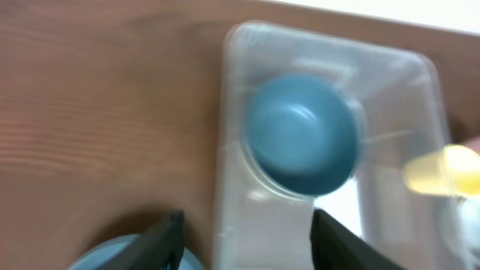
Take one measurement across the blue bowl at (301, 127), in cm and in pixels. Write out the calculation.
True size ≈ 16.6 cm
Opposite edges: (271, 79), (333, 190)
Size in pixels = √((333 − 271)² + (190 − 79)²) = 127 px
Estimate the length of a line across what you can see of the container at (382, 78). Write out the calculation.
True size ≈ 33.7 cm
Opposite edges: (220, 145), (444, 145)
Size in pixels = 444 − 220 = 224 px
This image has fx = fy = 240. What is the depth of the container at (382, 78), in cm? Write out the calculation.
Distance from the camera = focal length × true size ÷ size in pixels = 240 × 33.7 ÷ 224 = 36.1 cm
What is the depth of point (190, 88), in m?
0.396
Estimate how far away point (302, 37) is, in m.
0.300
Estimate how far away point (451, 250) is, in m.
0.403
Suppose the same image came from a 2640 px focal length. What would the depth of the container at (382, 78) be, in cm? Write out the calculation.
Distance from the camera = focal length × true size ÷ size in pixels = 2640 × 33.7 ÷ 224 = 397.2 cm
